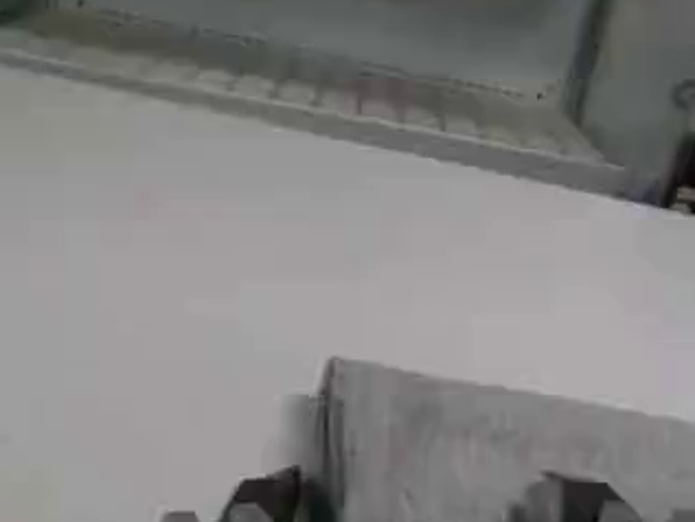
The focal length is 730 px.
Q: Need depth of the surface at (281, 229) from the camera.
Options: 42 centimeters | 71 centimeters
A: 42 centimeters
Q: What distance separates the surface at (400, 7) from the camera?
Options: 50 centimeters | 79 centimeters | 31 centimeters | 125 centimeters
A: 125 centimeters
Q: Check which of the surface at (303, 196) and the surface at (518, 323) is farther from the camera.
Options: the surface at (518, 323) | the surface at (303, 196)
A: the surface at (303, 196)
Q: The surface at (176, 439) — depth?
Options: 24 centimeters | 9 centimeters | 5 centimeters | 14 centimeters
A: 24 centimeters
